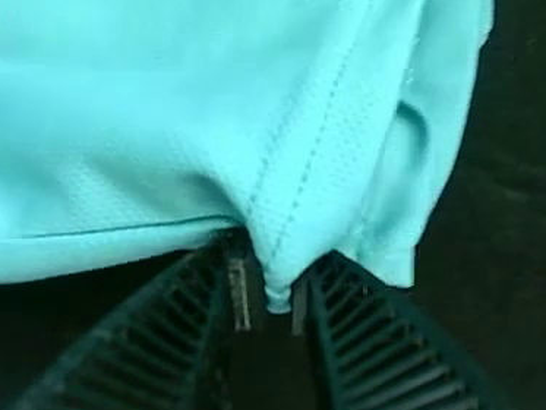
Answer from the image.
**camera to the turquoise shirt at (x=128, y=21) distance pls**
153 mm

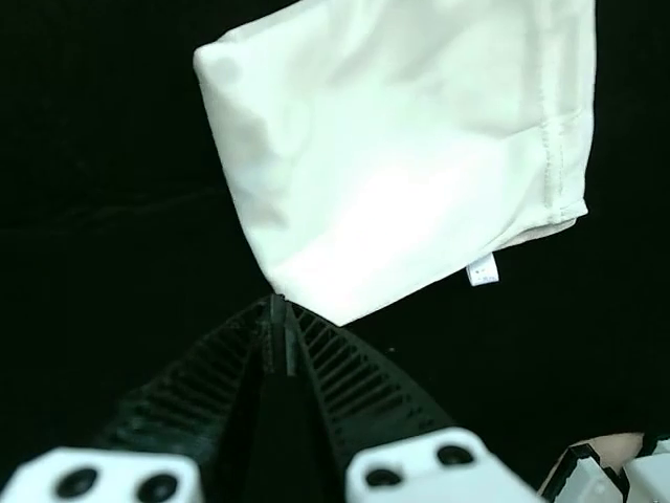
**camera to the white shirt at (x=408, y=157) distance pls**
237 mm

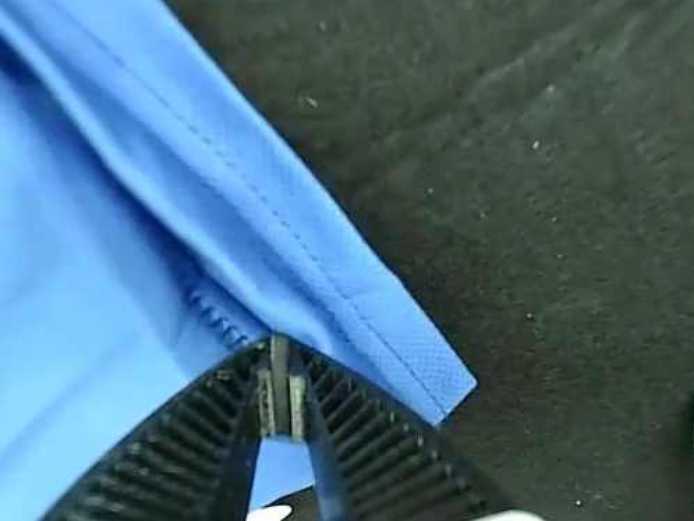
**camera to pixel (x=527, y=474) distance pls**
206 mm

